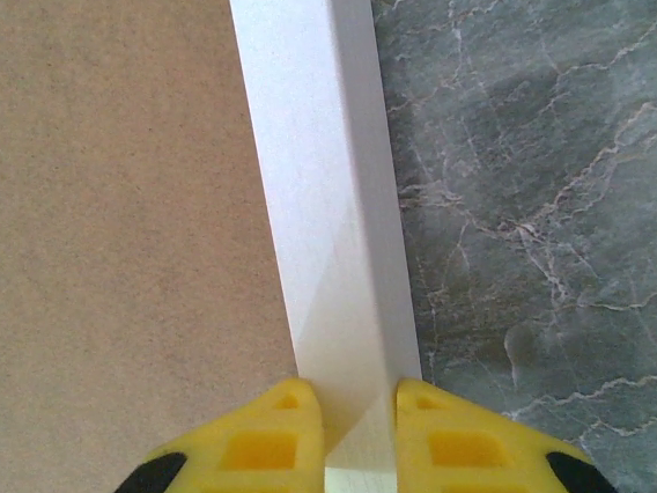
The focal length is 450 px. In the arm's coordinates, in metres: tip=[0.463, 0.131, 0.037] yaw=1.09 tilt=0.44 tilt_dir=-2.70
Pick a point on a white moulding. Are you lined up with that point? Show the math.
White moulding: pixel (302, 12)
Where the gripper would land: (366, 403)
Offset right in the image ≈ -0.010 m
Offset up in the image ≈ 0.075 m
Image right, in the arm's axes = (cos(yaw), sin(yaw)) = (cos(1.09), sin(1.09)) = (0.462, 0.887)
Image up, in the arm's axes = (-sin(yaw), cos(yaw)) = (-0.887, 0.462)
Move = offset right · image right + offset up · image up = -0.010 · (0.462, 0.887) + 0.075 · (-0.887, 0.462) = (-0.071, 0.026) m
Goal = tip + move = (0.463, 0.131) + (-0.071, 0.026) = (0.392, 0.157) m
Length of the move = √((-0.071)² + 0.026²) = 0.076 m
Lined up (within 0.02 m)? 0.076 ≥ 0.02, so no
